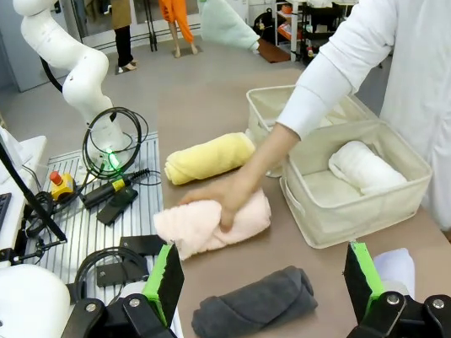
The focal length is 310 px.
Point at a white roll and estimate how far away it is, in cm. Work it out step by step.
Location: (363, 167)
Opposite edges: (354, 186), (379, 156)
Span in pixels = sqrt((379 - 354)**2 + (186 - 156)**2) = 39 px
True span ~ 9.3 cm
Depth = focal length * true span / span in pixels = 310 * 9.3 / 39 = 73.9 cm
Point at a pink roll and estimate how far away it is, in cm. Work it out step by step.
Location: (207, 224)
Opposite edges: (161, 238), (269, 208)
Span in pixels = sqrt((269 - 161)**2 + (238 - 208)**2) = 112 px
True span ~ 22.5 cm
Depth = focal length * true span / span in pixels = 310 * 22.5 / 112 = 62.3 cm
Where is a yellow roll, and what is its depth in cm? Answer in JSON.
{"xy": [207, 157], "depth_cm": 73.2}
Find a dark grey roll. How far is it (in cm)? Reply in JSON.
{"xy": [254, 303], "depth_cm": 45.6}
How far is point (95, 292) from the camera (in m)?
0.65
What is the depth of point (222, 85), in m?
1.15
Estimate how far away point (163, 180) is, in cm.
76.2
